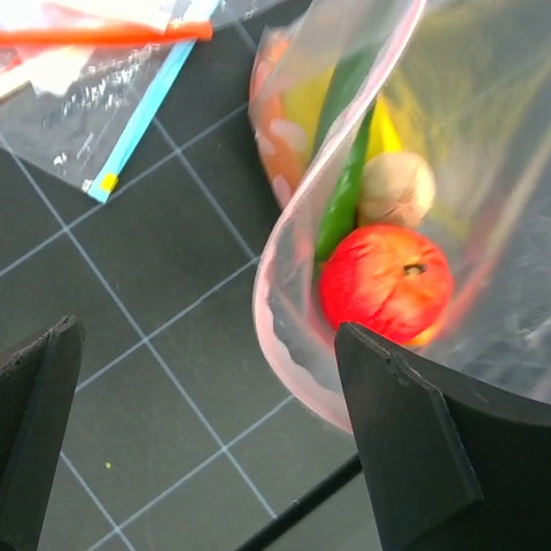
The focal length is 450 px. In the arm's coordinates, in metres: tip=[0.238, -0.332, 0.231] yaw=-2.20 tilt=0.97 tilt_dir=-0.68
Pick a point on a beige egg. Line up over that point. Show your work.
Beige egg: at (397, 186)
Going straight down, the gripper lands at: (190, 325)
Error right in the image ~ 0.117 m
Error up in the image ~ 0.082 m
Image right, in the arm's axes = (cos(yaw), sin(yaw)) = (cos(-2.20), sin(-2.20)) = (-0.589, -0.808)
Image up, in the arm's axes = (-sin(yaw), cos(yaw)) = (0.808, -0.589)
Move = error right * image right + error up * image up = 0.117 * (-0.589, -0.808) + 0.082 * (0.808, -0.589) = (-0.003, -0.143) m
Target = tip + move = (0.238, -0.332) + (-0.003, -0.143) = (0.235, -0.475) m
Length of the move = sqrt((-0.003)**2 + (-0.143)**2) = 0.143 m
Lined up to begin with (within 0.02 m)? 0.143 >= 0.02, so no
